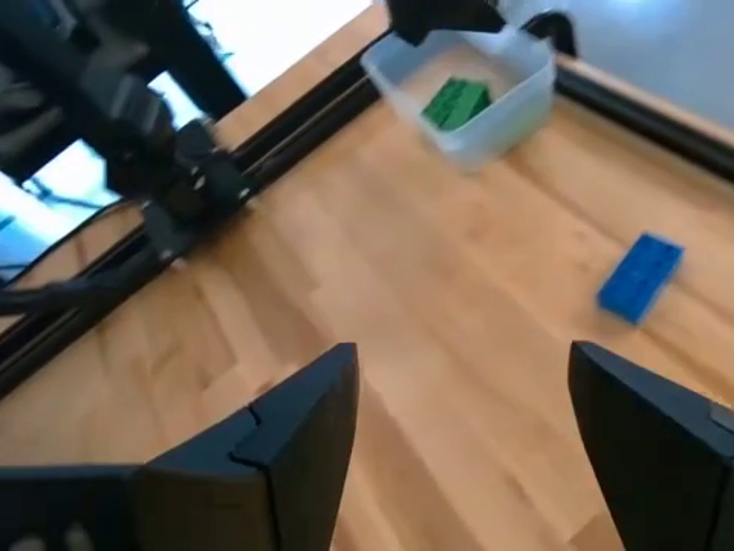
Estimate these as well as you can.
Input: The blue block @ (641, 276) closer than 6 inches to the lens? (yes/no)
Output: No
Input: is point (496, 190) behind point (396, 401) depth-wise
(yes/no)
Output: Yes
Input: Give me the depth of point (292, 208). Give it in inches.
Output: 22.2 inches
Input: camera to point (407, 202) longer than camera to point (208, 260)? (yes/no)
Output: No
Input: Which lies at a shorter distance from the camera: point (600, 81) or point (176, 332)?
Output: Point (600, 81)
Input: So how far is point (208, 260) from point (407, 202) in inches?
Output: 9.3 inches
